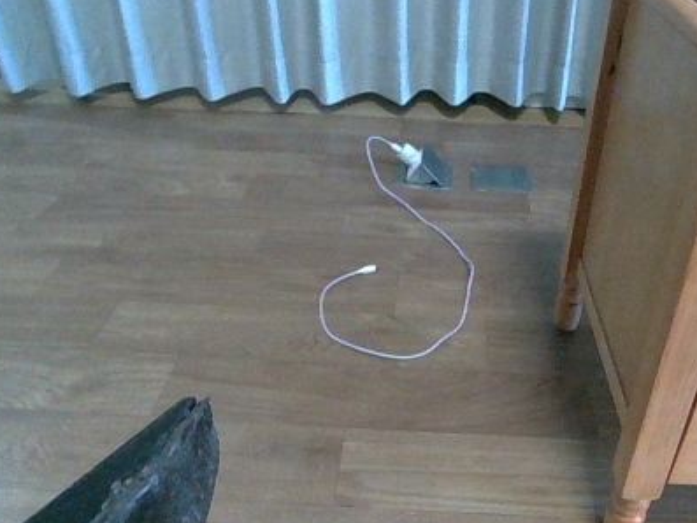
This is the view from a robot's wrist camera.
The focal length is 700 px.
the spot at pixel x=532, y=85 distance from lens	169.7 centimetres.
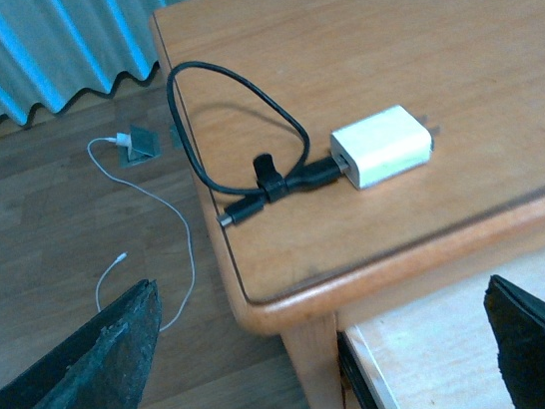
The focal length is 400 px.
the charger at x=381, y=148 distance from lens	22.9 centimetres.
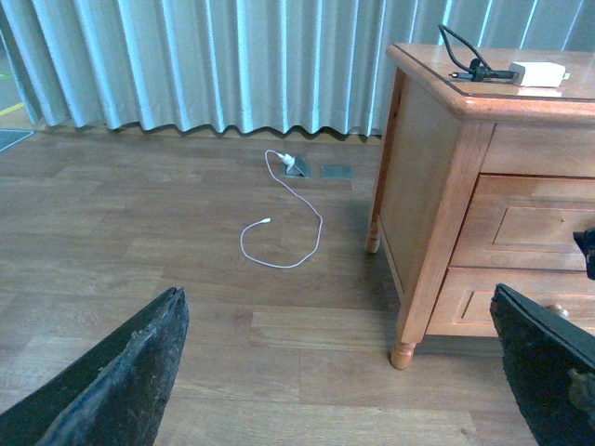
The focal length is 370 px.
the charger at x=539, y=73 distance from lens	43.1 centimetres.
